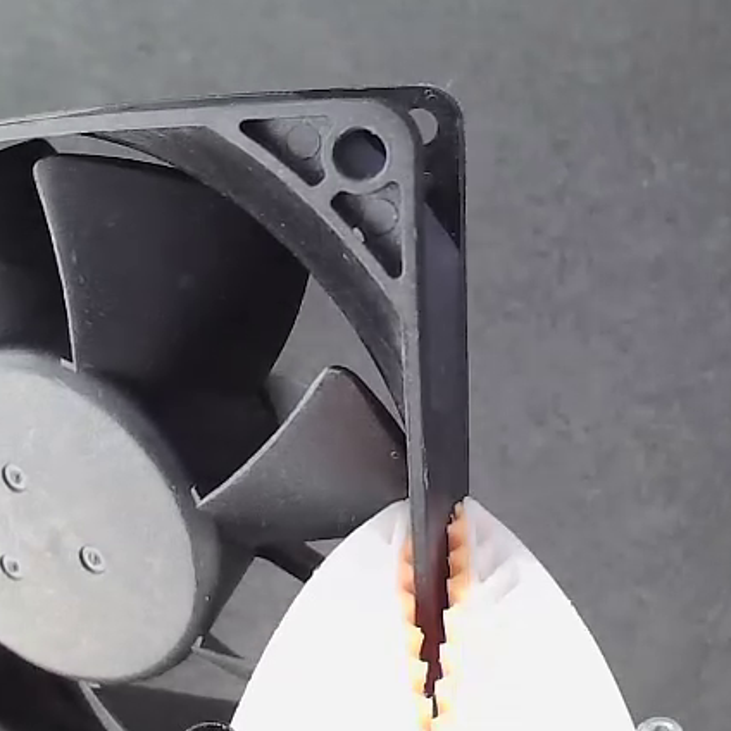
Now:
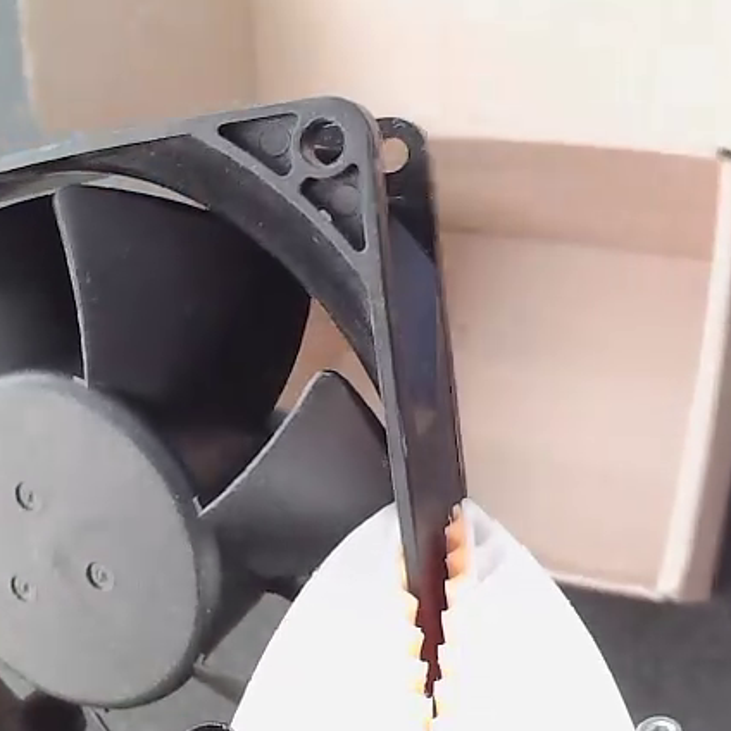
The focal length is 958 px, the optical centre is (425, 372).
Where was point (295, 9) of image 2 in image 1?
out of view
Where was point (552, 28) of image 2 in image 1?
out of view
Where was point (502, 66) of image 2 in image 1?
out of view
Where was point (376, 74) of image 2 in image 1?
out of view
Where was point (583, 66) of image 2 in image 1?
out of view
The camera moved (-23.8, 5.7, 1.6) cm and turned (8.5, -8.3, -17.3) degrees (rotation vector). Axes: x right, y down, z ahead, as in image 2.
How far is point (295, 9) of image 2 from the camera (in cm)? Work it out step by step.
Same point in image 1: out of view, so can't triangulate
Depth ≈ 30.3 cm
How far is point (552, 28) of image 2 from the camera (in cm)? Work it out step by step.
Same point in image 1: out of view, so can't triangulate
Depth ≈ 26.8 cm
